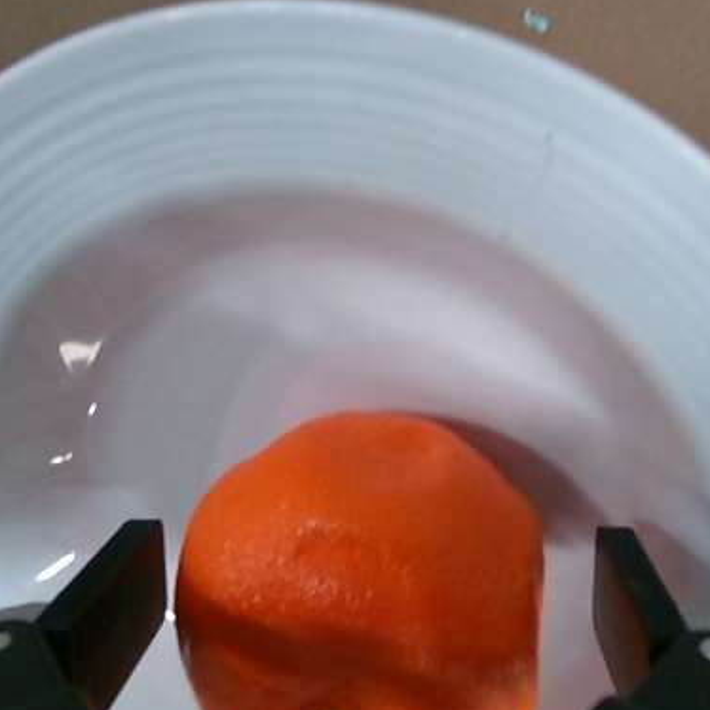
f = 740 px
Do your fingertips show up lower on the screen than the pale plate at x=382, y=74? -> yep
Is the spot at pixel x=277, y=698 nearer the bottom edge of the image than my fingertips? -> yep
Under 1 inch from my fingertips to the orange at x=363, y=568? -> nope
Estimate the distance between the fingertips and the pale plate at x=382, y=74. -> 4.3 inches
